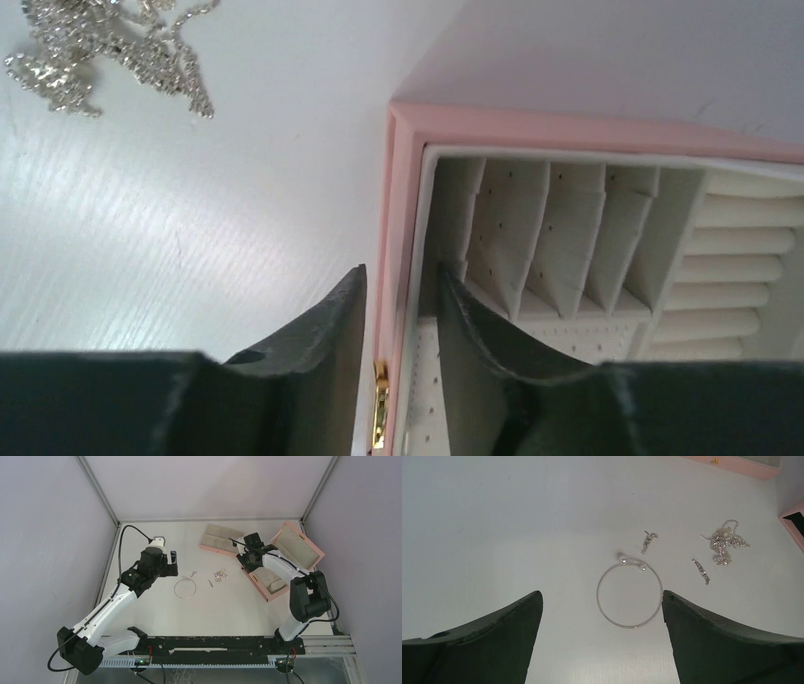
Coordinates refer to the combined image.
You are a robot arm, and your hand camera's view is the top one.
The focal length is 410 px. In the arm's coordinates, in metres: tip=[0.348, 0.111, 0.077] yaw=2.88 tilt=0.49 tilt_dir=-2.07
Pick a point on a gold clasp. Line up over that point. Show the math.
Gold clasp: pixel (379, 409)
Spot straight below the gripper: (401, 274)
Offset right in the picture ≈ -0.010 m
Offset up in the picture ≈ -0.053 m
Picture right, in the arm's axes = (cos(yaw), sin(yaw)) = (cos(2.88), sin(2.88)) = (-0.966, 0.259)
Picture up, in the arm's axes = (-sin(yaw), cos(yaw)) = (-0.259, -0.966)
Move = offset right × picture right + offset up × picture up = -0.010 × (-0.966, 0.259) + (-0.053) × (-0.259, -0.966) = (0.023, 0.049) m
New position = tip + move = (0.348, 0.111) + (0.023, 0.049) = (0.371, 0.160) m
Length of the move = √(0.023² + 0.049²) = 0.054 m
Already lined up (within 0.02 m)? 0.054 ≥ 0.02, so no
